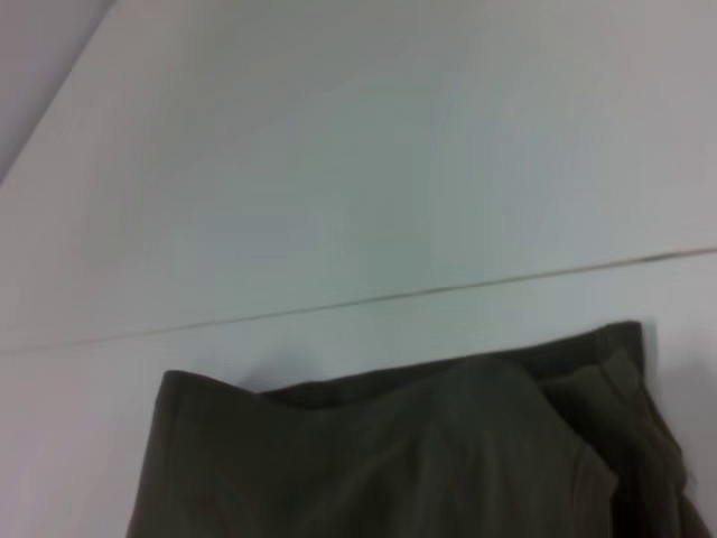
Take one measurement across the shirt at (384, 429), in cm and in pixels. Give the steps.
Actual size ≈ 22.4 cm
Opposite edges: (150, 429), (668, 429)
Size in the image = 668 − 150 = 518 px
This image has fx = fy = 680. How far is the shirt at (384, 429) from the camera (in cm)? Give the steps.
Depth = focal length × actual size ÷ size in the image = 680 × 22.4 ÷ 518 = 29.4 cm
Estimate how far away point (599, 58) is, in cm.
40.1
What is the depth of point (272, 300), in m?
0.420
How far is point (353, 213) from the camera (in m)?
0.431
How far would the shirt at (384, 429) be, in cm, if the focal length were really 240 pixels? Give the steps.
Depth = focal length × actual size ÷ size in the image = 240 × 22.4 ÷ 518 = 10.4 cm
